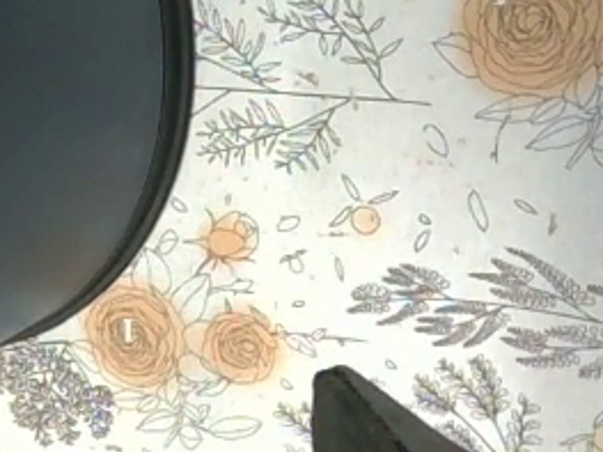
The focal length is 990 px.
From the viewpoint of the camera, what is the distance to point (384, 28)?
0.309m

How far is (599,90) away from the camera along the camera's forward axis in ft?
0.970

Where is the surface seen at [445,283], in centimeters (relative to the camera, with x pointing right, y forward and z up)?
(4.4, 32.1, -1.8)

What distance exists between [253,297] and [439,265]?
64 millimetres

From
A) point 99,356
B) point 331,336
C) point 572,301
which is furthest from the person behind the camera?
point 99,356

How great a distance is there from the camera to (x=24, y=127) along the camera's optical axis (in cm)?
25.5

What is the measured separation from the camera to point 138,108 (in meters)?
0.317

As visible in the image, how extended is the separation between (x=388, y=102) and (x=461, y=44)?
0.027 metres

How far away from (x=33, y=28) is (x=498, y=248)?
0.153 m

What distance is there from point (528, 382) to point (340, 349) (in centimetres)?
6.0

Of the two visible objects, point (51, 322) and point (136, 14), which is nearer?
point (136, 14)

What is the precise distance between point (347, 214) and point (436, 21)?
65 mm

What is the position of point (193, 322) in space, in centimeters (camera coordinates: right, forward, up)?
(-3.9, 35.1, -3.4)

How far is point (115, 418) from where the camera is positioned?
370 millimetres

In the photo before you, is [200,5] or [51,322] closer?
[200,5]

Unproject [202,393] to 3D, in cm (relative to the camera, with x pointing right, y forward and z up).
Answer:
(-3.6, 35.6, -6.0)

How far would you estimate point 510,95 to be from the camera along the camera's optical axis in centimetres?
30.3

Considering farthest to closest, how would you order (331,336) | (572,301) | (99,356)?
(99,356) → (331,336) → (572,301)

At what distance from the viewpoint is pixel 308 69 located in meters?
0.319

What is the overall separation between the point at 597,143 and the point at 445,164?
43 mm

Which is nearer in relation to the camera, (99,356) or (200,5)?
(200,5)

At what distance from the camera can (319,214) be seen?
1.076 ft

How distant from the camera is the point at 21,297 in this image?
28.9 cm
